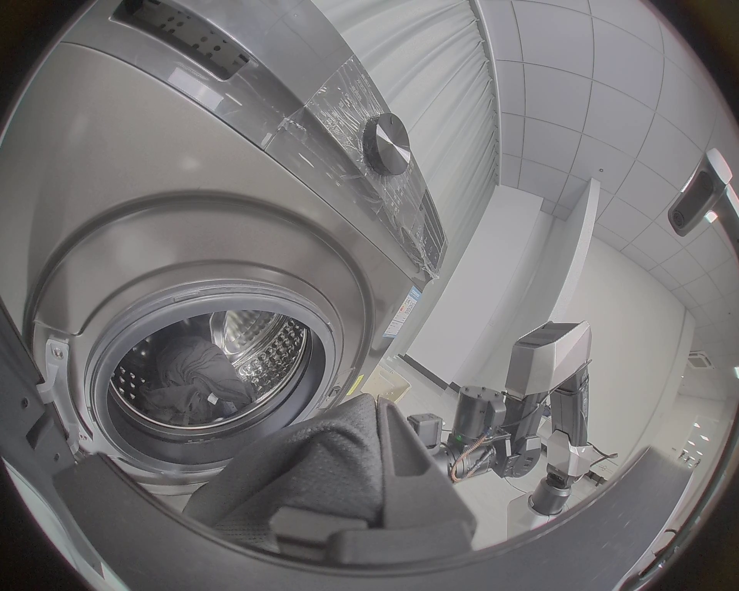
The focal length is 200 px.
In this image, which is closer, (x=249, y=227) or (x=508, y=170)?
(x=249, y=227)

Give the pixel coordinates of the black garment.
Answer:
(192, 376)

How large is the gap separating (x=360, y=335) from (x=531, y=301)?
260.1 cm

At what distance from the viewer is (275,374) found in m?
0.474

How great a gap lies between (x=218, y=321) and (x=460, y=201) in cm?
192.7

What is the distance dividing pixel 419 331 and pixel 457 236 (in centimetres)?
124.8

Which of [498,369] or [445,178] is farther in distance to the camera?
[498,369]

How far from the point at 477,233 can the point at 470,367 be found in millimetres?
1691

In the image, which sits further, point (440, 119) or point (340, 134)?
point (440, 119)

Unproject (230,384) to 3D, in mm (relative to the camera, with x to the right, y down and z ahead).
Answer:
(-323, 210, 384)

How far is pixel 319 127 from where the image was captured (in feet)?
0.373

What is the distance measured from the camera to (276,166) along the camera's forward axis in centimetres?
11.5

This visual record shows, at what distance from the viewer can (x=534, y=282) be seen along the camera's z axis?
6.614ft

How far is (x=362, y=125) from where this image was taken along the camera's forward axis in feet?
0.453

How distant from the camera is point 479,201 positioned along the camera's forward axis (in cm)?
204.1

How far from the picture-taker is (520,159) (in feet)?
5.592

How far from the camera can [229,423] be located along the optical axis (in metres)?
0.281

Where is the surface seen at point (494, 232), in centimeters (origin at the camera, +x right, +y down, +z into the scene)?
(160.8, -80.1, 224.6)
